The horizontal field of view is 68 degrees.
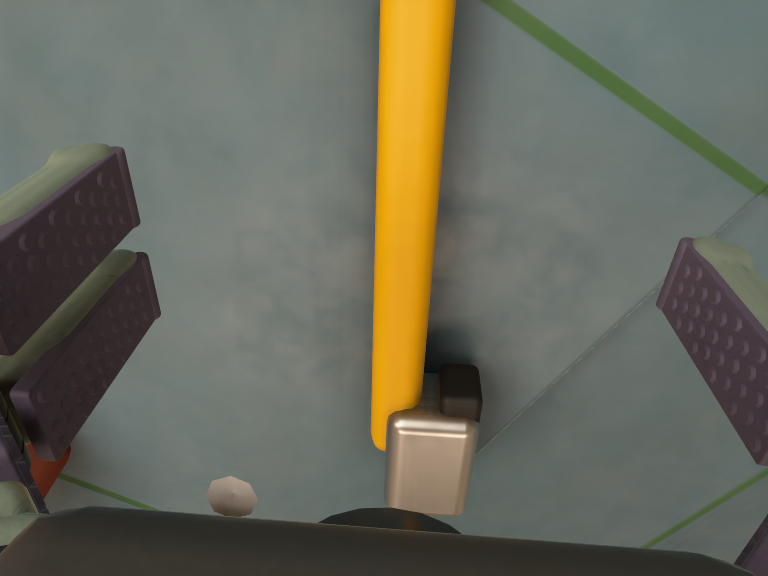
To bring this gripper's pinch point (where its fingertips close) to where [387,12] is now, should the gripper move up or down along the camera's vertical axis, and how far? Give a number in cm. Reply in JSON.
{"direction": "up", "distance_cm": 9.9}

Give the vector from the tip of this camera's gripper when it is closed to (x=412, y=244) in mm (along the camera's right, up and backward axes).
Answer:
(9, 13, -141)

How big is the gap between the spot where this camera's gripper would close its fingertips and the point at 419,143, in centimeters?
12.7

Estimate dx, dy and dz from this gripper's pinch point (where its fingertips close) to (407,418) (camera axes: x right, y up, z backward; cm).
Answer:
(0.9, -8.3, -19.7)

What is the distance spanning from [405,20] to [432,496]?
27.3 centimetres

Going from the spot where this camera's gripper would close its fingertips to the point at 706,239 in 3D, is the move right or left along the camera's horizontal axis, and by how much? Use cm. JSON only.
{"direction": "right", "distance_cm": 6.4}

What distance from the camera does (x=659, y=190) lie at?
11.45 inches

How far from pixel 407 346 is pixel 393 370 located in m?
0.019

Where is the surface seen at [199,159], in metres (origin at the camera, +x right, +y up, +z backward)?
(-0.095, 0.066, -0.296)

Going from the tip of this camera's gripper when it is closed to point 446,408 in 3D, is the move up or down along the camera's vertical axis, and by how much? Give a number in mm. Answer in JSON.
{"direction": "down", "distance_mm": 77}

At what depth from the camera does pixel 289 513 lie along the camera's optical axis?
464 millimetres

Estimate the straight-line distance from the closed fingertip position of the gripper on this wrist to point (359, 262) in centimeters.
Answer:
19.4

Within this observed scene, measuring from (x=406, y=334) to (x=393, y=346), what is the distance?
0.011m

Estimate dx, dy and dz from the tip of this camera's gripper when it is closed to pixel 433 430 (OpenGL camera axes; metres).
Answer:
(0.024, -0.090, -0.196)

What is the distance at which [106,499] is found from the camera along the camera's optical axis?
1.535ft

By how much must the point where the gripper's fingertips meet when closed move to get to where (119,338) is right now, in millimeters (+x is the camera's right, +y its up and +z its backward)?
(-62, -19, 7)

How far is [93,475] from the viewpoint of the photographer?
45.1 cm

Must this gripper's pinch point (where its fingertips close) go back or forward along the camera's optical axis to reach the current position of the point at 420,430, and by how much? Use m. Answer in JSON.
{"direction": "forward", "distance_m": 0.197}

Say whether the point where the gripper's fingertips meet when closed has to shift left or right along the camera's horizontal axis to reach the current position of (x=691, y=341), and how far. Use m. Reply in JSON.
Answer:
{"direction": "right", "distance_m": 0.059}

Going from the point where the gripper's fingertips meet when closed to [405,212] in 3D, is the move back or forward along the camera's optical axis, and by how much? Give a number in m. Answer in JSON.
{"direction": "forward", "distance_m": 0.132}
